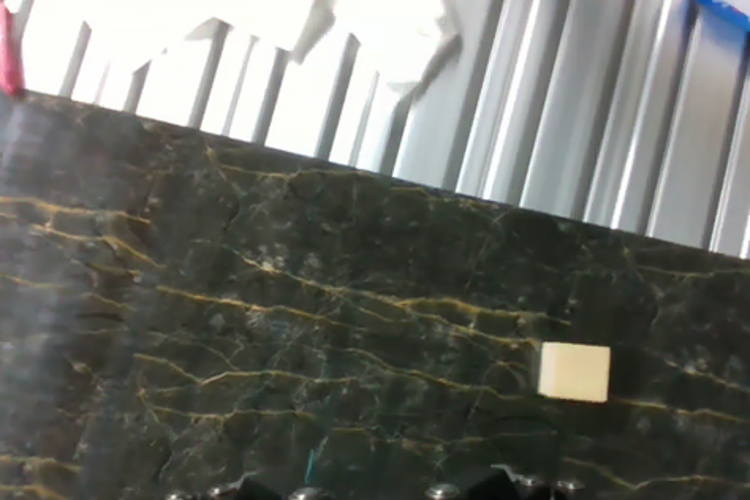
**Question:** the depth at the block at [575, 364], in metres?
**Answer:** 0.40

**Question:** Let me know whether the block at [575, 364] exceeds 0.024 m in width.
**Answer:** yes

